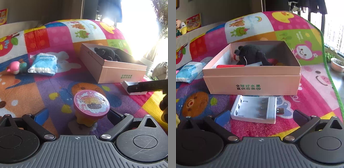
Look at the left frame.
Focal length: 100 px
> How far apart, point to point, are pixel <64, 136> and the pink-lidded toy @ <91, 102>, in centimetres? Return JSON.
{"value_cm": 7.2}
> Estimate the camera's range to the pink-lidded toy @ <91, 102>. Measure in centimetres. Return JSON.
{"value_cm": 12.8}
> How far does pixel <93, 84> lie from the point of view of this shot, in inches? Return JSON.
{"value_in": 10.1}
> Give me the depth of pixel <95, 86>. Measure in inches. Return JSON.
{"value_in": 9.9}
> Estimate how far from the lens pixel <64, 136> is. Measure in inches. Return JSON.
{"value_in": 2.4}
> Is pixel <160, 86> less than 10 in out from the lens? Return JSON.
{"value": true}
